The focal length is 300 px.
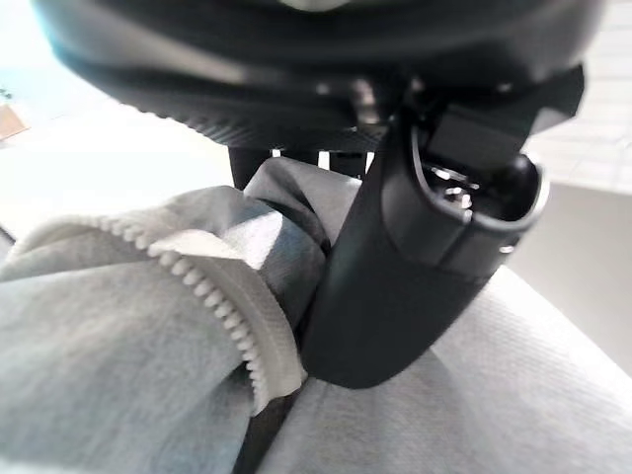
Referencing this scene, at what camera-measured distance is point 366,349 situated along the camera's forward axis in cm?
7.3

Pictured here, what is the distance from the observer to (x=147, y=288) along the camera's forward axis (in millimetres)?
67

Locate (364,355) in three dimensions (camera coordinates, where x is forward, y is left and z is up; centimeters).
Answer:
(7.4, -0.9, -2.7)

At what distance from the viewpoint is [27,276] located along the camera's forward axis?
2.60 inches

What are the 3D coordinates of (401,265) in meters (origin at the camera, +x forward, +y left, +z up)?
(0.060, -0.014, -0.003)

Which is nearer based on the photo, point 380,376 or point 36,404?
point 36,404

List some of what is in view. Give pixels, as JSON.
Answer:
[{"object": "zipper", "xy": [212, 305]}]

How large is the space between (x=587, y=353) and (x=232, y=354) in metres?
0.081

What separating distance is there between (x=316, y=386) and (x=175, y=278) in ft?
0.152

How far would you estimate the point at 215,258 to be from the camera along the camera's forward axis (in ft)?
0.232

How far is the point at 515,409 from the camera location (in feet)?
0.218

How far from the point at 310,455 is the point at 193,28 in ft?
0.297

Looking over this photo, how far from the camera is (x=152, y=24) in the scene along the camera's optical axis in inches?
1.77

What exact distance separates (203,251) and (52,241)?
37 millimetres

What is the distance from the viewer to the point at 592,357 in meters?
0.067

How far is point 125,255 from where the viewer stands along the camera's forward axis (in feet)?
0.235

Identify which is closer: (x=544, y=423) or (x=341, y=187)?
(x=544, y=423)
